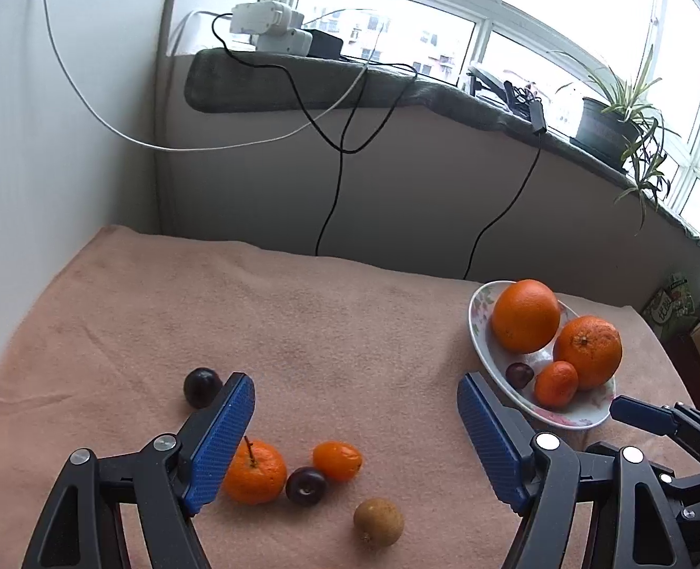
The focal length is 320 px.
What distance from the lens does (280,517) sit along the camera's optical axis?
143 mm

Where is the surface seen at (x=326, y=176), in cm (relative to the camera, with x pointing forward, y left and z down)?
(41.3, 3.1, -14.4)

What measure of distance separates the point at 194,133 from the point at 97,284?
0.812ft

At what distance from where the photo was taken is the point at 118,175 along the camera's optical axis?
305mm

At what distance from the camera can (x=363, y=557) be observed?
0.427 feet

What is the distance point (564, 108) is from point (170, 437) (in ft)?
5.068

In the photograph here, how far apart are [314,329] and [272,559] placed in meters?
0.175

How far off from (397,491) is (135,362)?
200 millimetres

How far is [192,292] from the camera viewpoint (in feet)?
0.844

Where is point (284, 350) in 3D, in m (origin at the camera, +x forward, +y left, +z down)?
(0.237, 0.049, 0.049)

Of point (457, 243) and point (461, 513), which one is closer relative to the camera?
point (461, 513)

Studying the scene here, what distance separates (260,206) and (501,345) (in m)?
0.357

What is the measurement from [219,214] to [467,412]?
1.451 feet

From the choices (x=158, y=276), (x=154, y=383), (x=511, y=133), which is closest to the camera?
(x=154, y=383)

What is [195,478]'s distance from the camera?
61 millimetres

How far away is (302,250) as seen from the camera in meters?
0.481

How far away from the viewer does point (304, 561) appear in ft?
0.403

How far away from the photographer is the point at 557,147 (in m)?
0.390

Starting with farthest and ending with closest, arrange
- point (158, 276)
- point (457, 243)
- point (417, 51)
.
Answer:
point (417, 51)
point (457, 243)
point (158, 276)

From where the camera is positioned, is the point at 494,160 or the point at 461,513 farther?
the point at 494,160

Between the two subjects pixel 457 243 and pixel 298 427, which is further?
pixel 457 243

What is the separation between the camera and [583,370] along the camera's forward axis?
0.725 ft

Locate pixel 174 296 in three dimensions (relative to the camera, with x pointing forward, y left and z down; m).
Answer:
(0.249, 0.151, 0.009)
